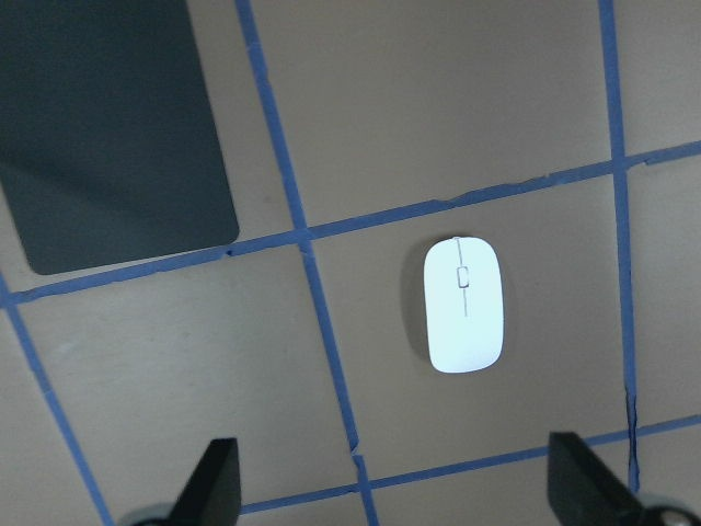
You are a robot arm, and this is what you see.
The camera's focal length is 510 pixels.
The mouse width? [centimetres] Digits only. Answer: 5.9
